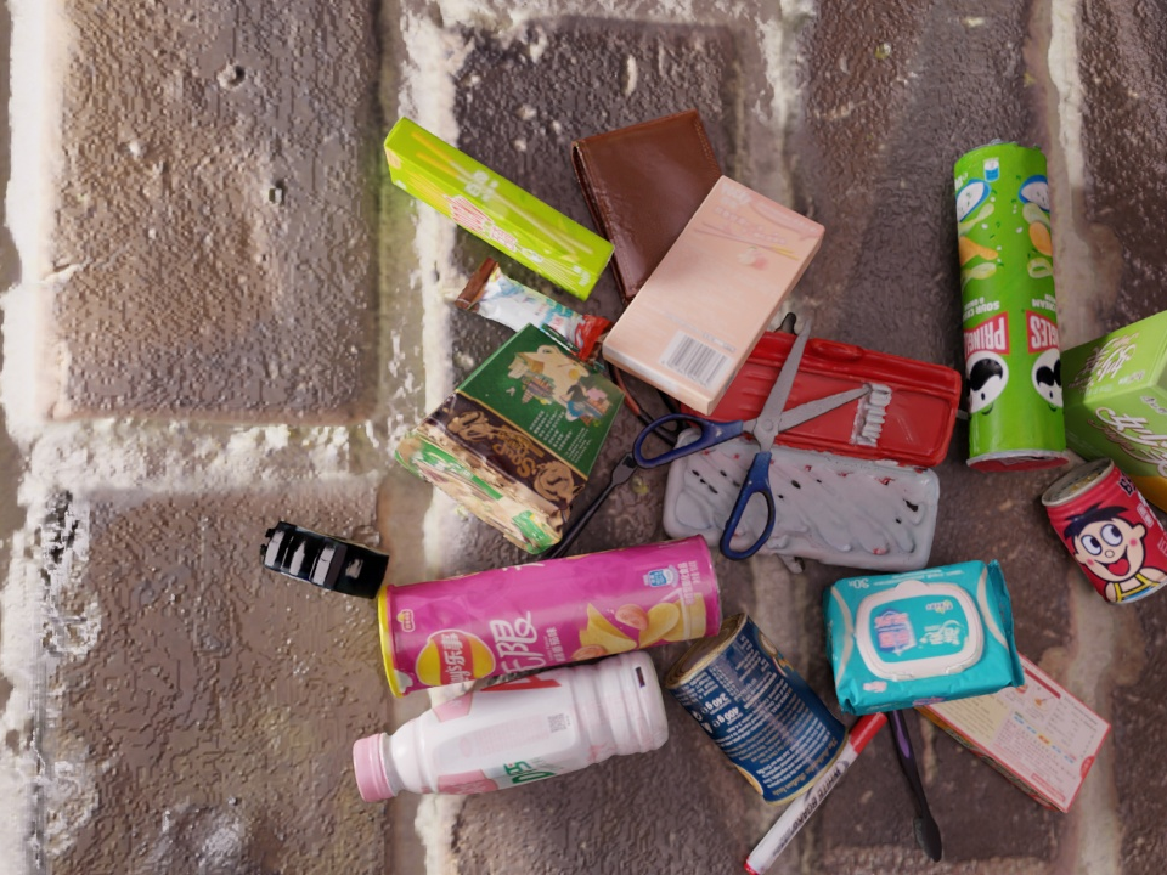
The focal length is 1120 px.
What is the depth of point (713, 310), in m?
0.739
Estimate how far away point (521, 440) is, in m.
0.677
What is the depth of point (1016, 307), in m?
0.782
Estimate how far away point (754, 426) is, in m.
0.749
